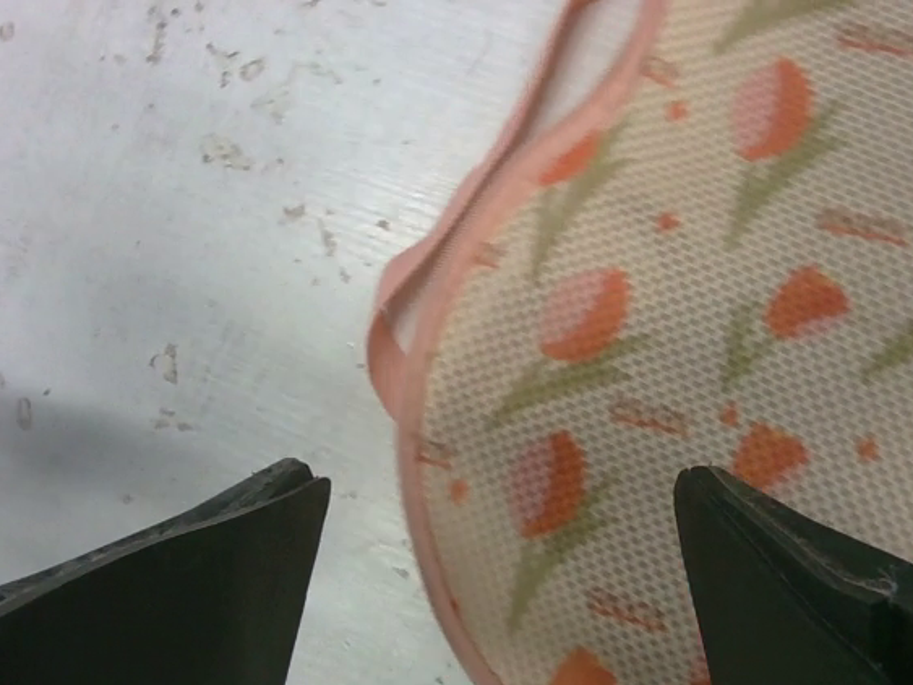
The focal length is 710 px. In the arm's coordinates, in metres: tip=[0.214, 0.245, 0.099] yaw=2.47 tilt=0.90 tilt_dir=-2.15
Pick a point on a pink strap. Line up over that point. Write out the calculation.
Pink strap: pixel (407, 268)
Spot straight below the gripper: (517, 459)
Error right in the picture ~ -0.044 m
Error up in the picture ~ 0.063 m
Picture right, in the arm's axes = (cos(yaw), sin(yaw)) = (cos(2.47), sin(2.47)) = (-0.783, 0.622)
Picture up, in the arm's axes = (-sin(yaw), cos(yaw)) = (-0.622, -0.783)
Move = error right * picture right + error up * picture up = -0.044 * (-0.783, 0.622) + 0.063 * (-0.622, -0.783) = (-0.005, -0.077) m
Target = tip + move = (0.214, 0.245) + (-0.005, -0.077) = (0.209, 0.168) m
Length of the move = sqrt((-0.005)**2 + (-0.077)**2) = 0.077 m
Already lined up (within 0.02 m)? 0.077 >= 0.02, so no
